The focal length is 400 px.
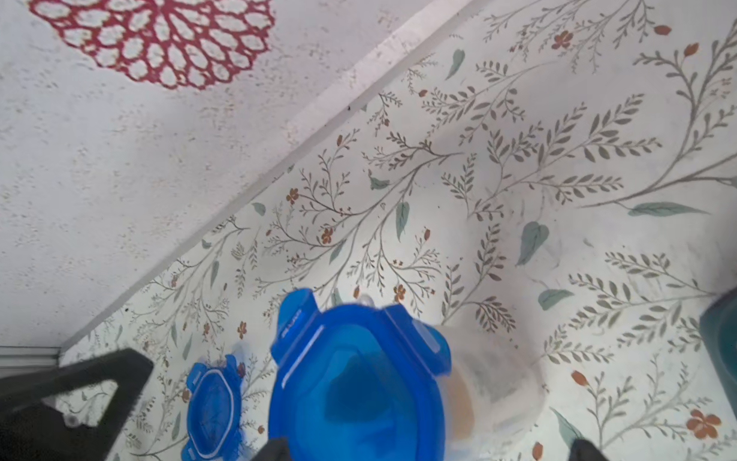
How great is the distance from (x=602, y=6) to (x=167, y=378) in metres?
0.596

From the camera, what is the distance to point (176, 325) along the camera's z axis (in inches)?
22.00

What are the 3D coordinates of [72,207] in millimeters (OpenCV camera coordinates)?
(-344, -25, 538)

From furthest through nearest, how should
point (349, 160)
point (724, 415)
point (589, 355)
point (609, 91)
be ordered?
point (349, 160) → point (609, 91) → point (589, 355) → point (724, 415)

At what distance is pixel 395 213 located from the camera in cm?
35.7

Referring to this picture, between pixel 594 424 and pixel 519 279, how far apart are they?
0.095 m

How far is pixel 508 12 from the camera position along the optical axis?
1.060 feet

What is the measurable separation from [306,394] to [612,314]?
182 millimetres

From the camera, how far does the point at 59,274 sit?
65.0 centimetres

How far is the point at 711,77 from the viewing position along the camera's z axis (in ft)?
0.702

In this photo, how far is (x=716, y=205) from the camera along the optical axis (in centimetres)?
20.0

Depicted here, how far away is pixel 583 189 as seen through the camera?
252mm

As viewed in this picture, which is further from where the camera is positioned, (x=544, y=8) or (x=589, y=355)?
(x=544, y=8)

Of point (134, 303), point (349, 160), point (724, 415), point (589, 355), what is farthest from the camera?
point (134, 303)

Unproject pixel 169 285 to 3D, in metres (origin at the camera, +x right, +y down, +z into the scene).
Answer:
(-0.262, 0.070, 0.594)

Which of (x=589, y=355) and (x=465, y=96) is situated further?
(x=465, y=96)

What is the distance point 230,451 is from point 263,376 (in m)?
0.076

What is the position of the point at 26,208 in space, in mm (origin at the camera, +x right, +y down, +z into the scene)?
(-383, -23, 526)

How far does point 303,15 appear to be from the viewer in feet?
1.251

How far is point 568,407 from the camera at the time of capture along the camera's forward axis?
0.231m

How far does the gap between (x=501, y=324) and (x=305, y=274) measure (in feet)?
0.704

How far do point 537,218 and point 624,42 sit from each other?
12.6cm

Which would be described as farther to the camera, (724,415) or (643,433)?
(643,433)
